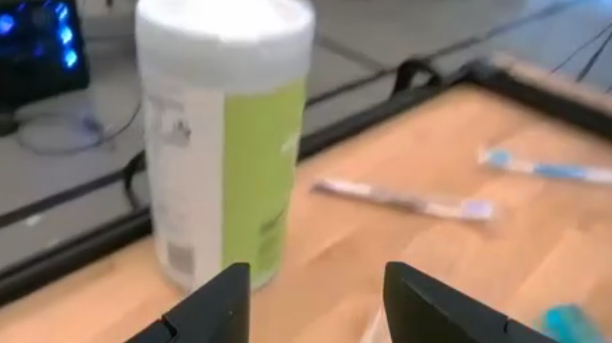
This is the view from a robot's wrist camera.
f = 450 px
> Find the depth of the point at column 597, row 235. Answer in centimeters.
48 centimeters
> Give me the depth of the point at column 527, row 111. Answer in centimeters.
70 centimeters
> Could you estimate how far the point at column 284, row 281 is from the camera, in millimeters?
375 millimeters
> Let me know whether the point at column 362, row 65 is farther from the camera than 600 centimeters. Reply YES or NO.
NO
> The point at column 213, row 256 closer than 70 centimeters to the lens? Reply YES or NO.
YES
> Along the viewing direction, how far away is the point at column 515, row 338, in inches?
3 inches
